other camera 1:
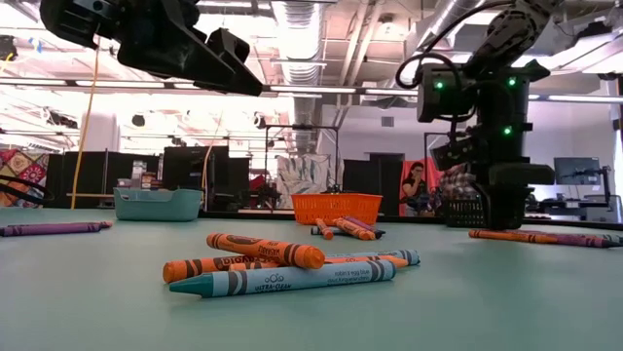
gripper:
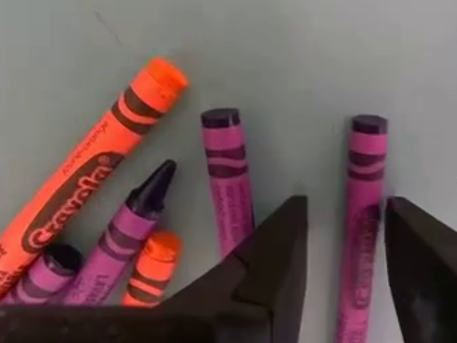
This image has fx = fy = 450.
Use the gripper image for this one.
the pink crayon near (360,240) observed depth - 11 centimetres.
